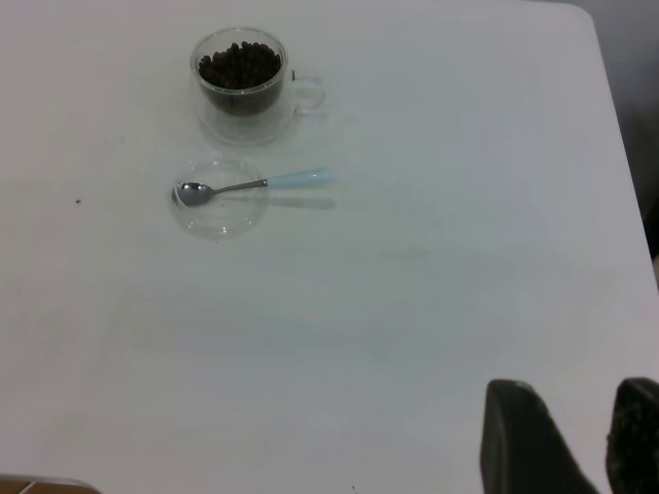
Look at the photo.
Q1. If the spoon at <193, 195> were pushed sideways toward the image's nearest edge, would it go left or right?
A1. left

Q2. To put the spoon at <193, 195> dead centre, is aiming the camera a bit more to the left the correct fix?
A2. yes

